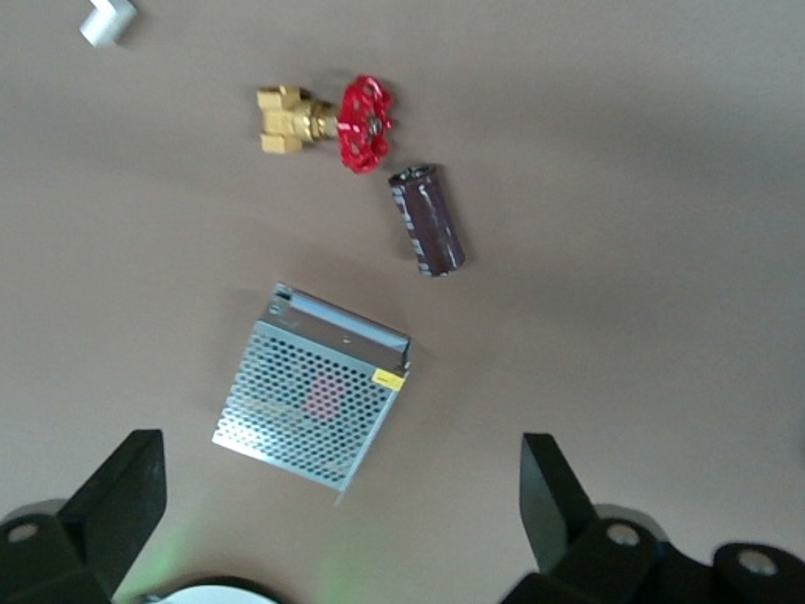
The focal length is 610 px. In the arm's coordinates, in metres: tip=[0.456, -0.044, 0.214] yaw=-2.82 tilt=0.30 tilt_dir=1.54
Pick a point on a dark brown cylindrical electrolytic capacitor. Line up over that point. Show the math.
Dark brown cylindrical electrolytic capacitor: at (418, 195)
Where the gripper would land: (397, 217)
Error right in the picture ≈ 0.012 m
Error up in the picture ≈ 0.015 m
Picture right, in the arm's axes = (cos(yaw), sin(yaw)) = (cos(-2.82), sin(-2.82)) = (-0.949, -0.316)
Picture up, in the arm's axes = (-sin(yaw), cos(yaw)) = (0.316, -0.949)
Move = error right × picture right + error up × picture up = 0.012 × (-0.949, -0.316) + 0.015 × (0.316, -0.949) = (-0.007, -0.018) m
New position = tip + move = (0.456, -0.044) + (-0.007, -0.018) = (0.449, -0.062) m
Length of the move = √((-0.007)² + (-0.018)²) = 0.019 m
Lined up before the move (within 0.02 m)? 0.019 < 0.02, so yes
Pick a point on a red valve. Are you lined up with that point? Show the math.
Red valve: at (363, 122)
Where the gripper would land: (397, 217)
Error right in the picture ≈ -0.015 m
Error up in the picture ≈ 0.060 m
Picture right, in the arm's axes = (cos(yaw), sin(yaw)) = (cos(-2.82), sin(-2.82)) = (-0.949, -0.316)
Picture up, in the arm's axes = (-sin(yaw), cos(yaw)) = (0.316, -0.949)
Move = error right × picture right + error up × picture up = -0.015 × (-0.949, -0.316) + 0.060 × (0.316, -0.949) = (0.033, -0.052) m
New position = tip + move = (0.456, -0.044) + (0.033, -0.052) = (0.489, -0.096) m
Length of the move = √(0.033² + (-0.052)²) = 0.062 m
Lined up (within 0.02 m)? 0.062 ≥ 0.02, so no
